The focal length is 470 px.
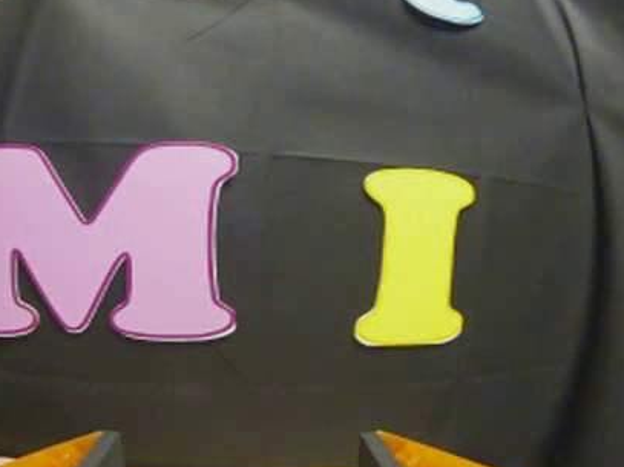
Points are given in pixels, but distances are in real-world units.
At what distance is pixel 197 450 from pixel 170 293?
0.841 feet

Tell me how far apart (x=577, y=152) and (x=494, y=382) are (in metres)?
0.45

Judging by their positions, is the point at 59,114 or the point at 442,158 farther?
the point at 442,158

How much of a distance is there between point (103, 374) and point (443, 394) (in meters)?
0.48

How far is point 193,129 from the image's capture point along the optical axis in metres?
0.51

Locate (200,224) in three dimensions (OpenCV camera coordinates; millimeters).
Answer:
(-125, -13, 516)

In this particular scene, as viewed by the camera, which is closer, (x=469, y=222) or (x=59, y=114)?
(x=59, y=114)

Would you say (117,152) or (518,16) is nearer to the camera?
(117,152)

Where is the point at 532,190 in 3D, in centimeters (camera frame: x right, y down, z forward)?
(33.7, -8.2, 63.7)

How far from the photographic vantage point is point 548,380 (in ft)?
2.23

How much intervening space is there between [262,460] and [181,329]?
25.0 centimetres

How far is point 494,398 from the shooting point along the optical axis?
2.138 ft

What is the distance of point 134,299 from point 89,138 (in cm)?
22.0

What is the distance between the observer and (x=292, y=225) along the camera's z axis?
544mm

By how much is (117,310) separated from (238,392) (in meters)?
0.19

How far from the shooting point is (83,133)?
47.5 centimetres

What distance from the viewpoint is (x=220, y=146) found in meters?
0.52

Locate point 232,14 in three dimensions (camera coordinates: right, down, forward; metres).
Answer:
(-0.086, -0.321, 0.520)

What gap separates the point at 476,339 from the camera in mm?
628

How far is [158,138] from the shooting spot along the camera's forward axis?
19.66 inches

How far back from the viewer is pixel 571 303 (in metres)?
0.68
